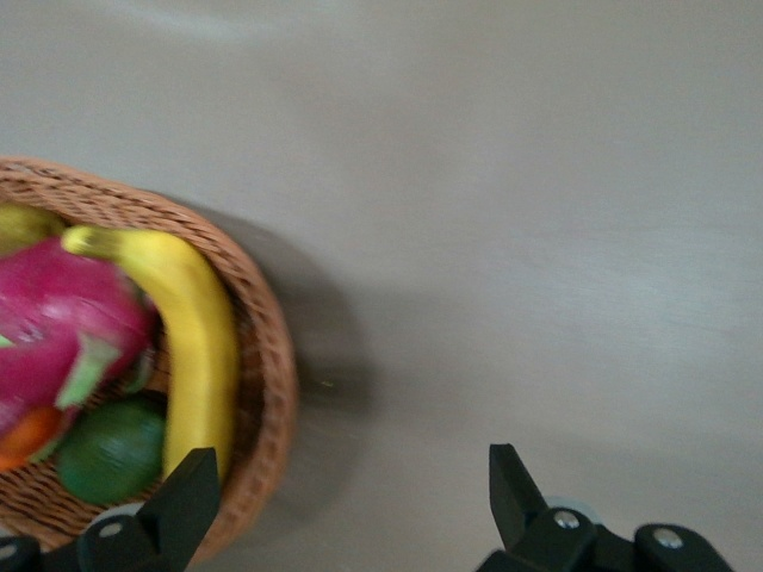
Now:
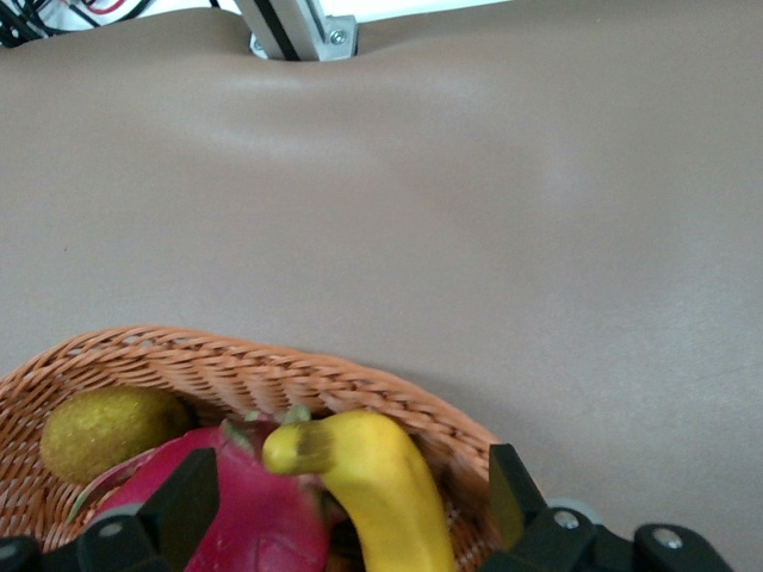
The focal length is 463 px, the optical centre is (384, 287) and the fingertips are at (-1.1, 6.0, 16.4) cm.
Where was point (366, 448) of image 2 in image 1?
[150, 252]
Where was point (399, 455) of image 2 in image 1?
[182, 262]
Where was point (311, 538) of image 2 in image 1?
[125, 310]
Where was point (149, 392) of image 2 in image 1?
[34, 209]
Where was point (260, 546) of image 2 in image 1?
[78, 304]
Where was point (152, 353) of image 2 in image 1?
[29, 178]
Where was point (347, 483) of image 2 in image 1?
[139, 273]
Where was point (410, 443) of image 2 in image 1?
[200, 259]
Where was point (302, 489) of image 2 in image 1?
[118, 278]
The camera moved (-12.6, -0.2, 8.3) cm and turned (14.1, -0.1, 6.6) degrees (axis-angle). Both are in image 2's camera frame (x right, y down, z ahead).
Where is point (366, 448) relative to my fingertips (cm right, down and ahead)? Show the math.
Same point in image 1: (150, 252)
Lens distortion: small
With the camera's turn undone = (150, 252) rotated by (-14.1, 0.1, -6.6) degrees = (151, 394)
Parallax in x = 151 − 366 = -215 px
Pixels from centre = 151 − 384 = -233 px
Depth = (focal length × move right − pixels from centre × move ahead) ÷ parallax = (463 × (-12.6) − (-233) × 8.3) ÷ (-215) = (-5833.8 − (-1933.9)) ÷ (-215) = -3899.9 ÷ (-215) = 18.1 cm
Right of the camera = (x − centre x) × depth ÷ focal length = (366 − 384) × 18.1 ÷ 463 = -0.7 cm
Down from the camera = (y − centre y) × depth ÷ focal length = (448 − 287) × 18.1 ÷ 463 = 6.3 cm
Offset = (right, down, depth) − fingertips = (-0.7, 6.3, 18.1) − (-1.1, 6.0, 16.4) = (0.4, 0.3, 1.7) cm
Between the fingers? no
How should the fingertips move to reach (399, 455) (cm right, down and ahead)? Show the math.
Same point in image 1: (182, 262)
Lens distortion: small
With the camera's turn undone = (182, 262) rotated by (-14.1, 0.1, -6.6) degrees = (183, 401)
Parallax in x = 183 − 399 = -216 px
Pixels from centre = 183 − 384 = -201 px
Depth = (focal length × move right − pixels from centre × move ahead) ÷ parallax = (463 × (-12.6) − (-201) × 8.3) ÷ (-216) = (-5833.8 − (-1668.3)) ÷ (-216) = -4165.5 ÷ (-216) = 19.3 cm
Right of the camera = (x − centre x) × depth ÷ focal length = (399 − 384) × 19.3 ÷ 463 = 0.6 cm
Down from the camera = (y − centre y) × depth ÷ focal length = (455 − 287) × 19.3 ÷ 463 = 7.0 cm
Offset = (right, down, depth) − fingertips = (0.6, 7.0, 19.3) − (-1.1, 6.0, 16.4) = (1.7, 1.0, 2.9) cm
Between the fingers? no
